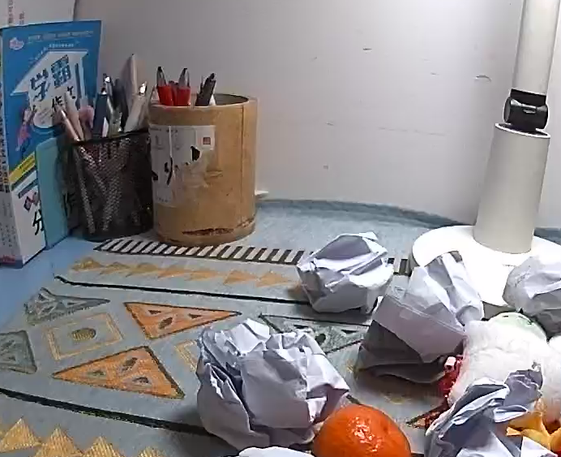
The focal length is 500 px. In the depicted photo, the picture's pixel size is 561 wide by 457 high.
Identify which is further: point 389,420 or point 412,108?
point 412,108

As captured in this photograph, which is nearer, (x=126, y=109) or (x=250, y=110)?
(x=250, y=110)

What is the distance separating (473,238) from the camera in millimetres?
395

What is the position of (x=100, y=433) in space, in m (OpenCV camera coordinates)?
(-0.090, 0.092, 0.215)

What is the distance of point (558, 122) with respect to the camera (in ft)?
1.311

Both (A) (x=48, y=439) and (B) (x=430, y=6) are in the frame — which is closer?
(A) (x=48, y=439)

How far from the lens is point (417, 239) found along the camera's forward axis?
1.279 feet

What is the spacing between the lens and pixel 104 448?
20.5 cm

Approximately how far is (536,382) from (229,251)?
0.305m

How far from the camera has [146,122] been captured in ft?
1.502

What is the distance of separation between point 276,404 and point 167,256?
0.802 feet

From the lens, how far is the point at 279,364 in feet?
0.622

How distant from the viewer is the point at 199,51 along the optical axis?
0.467 metres

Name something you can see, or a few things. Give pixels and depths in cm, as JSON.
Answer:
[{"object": "upright blue workbook", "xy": [49, 139], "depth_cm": 43.0}]

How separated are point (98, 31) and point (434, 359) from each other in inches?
17.63

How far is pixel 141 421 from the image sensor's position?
0.728 ft

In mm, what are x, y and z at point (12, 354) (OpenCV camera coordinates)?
(-175, 68, 281)

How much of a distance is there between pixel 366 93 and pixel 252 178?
0.419 feet
